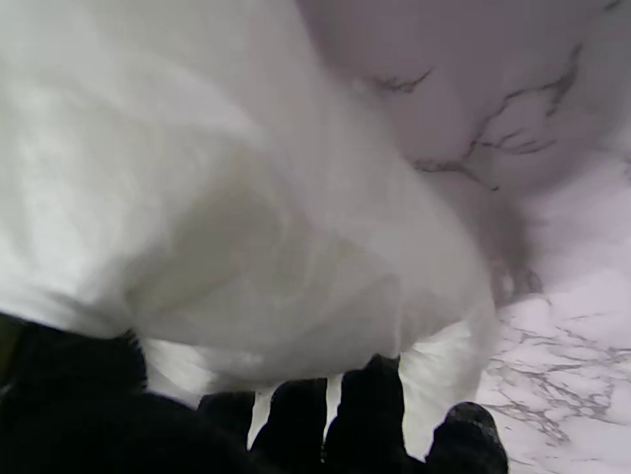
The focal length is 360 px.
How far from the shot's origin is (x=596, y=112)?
0.380 feet

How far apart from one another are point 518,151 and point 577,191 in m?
0.027

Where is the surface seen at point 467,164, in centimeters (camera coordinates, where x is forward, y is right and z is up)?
(13.8, 5.5, 2.6)

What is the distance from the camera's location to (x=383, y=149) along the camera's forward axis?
0.124m

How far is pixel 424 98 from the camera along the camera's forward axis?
12.6cm

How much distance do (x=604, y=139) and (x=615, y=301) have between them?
0.084m

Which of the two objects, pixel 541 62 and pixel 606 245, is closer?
pixel 541 62

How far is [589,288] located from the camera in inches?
6.45

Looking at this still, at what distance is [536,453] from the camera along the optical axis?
0.299 meters

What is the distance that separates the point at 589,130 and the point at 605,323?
10.5cm

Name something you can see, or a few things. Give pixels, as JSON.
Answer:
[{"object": "exposed white pillow", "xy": [187, 217]}]

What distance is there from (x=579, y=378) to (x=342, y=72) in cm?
21.4

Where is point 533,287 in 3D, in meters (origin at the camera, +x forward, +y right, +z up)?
(0.173, 0.099, -0.023)

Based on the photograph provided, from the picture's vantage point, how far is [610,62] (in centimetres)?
10.6

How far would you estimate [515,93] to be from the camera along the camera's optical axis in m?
0.118

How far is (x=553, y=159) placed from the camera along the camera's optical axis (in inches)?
5.08

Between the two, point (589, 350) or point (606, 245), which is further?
point (589, 350)
